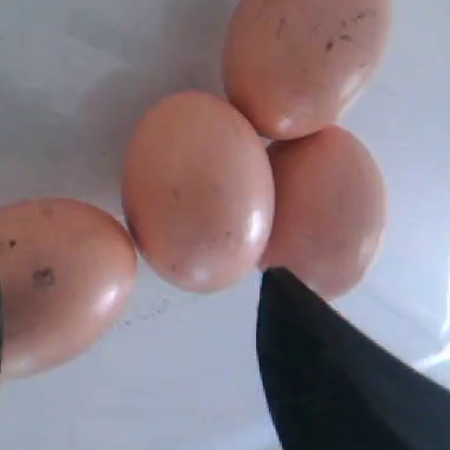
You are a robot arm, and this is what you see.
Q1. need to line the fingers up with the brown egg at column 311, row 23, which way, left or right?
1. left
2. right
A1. 2

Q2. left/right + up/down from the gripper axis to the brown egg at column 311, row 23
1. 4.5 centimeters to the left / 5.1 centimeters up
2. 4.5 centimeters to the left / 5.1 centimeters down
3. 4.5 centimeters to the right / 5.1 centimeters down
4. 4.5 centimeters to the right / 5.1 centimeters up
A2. 4

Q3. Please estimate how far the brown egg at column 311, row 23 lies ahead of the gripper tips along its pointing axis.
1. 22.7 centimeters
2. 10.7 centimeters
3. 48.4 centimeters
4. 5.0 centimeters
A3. 4

